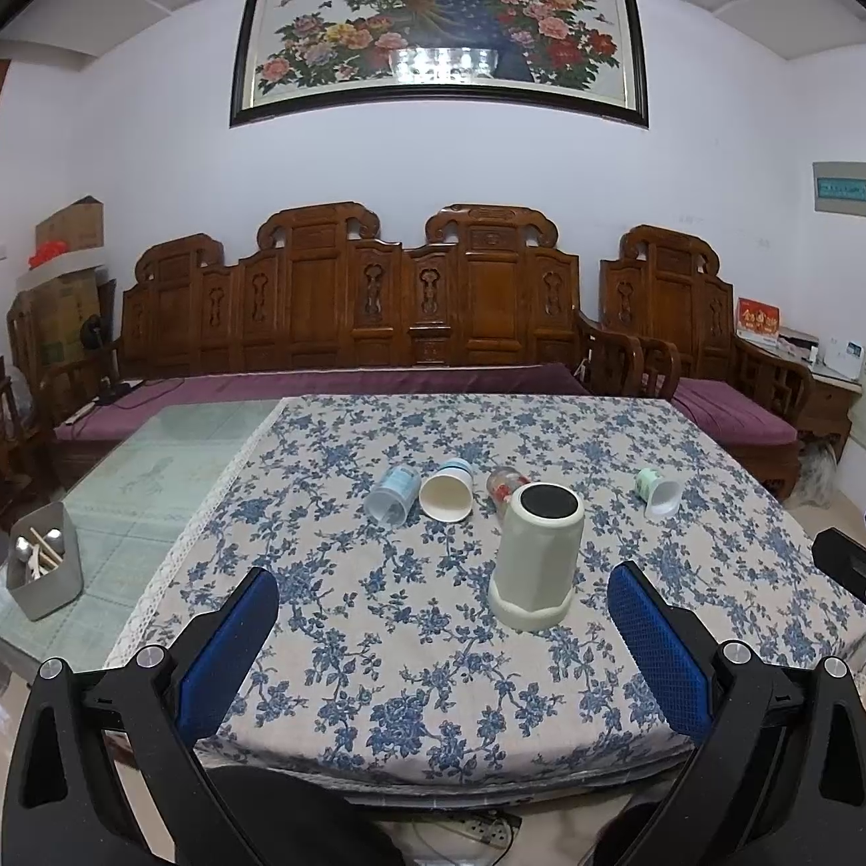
Prompt: Between the flowered tablecloth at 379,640 and the small green cup at 659,491, which is further from where the shot was taken? Reply in plain English.
Response: The small green cup, I'd say.

Prompt: Give your best guess for how wide the tall cream cup at 537,555 is. Measure in inches. Reply in plain English.
Response: The tall cream cup at 537,555: about 3.0 inches.

Prompt: Looking at this photo, what's the depth of the carved wooden sofa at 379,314? Measure in inches. Reply in plain English.
Response: 60.5 inches, roughly.

Prompt: How far from the white paper cup at 445,497 is the tall cream cup at 537,555? Measure in inches. Reply in plain English.
Response: Roughly 8.3 inches in a straight line.

Prompt: How far are the flowered tablecloth and the small green cup at 659,491 from each other? Measure in inches. Reply in plain English.
Response: Approximately 17.0 inches.

